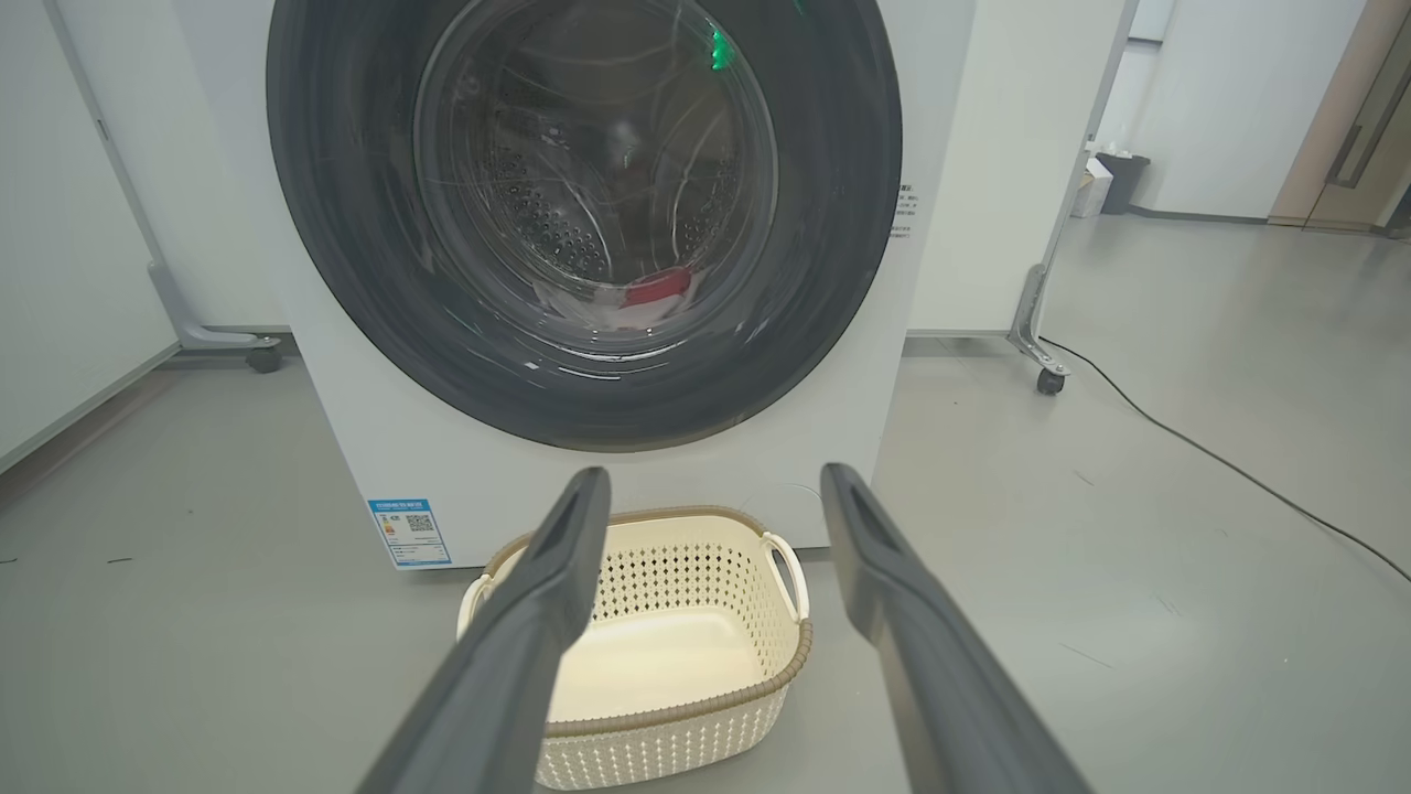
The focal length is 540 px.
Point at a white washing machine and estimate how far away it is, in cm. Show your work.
Pixel: (590, 194)
Opposite edges: (275, 284), (913, 284)
Apparent span = 913 - 275 = 638 px
Physical span ≈ 56.2 cm
Distance from the camera = focal length * physical span / apparent span = 540 * 56.2 / 638 = 47.6 cm
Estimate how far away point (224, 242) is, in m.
0.983
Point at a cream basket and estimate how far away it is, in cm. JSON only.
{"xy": [678, 668], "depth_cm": 58.3}
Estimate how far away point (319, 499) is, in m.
0.801
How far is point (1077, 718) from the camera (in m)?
0.549
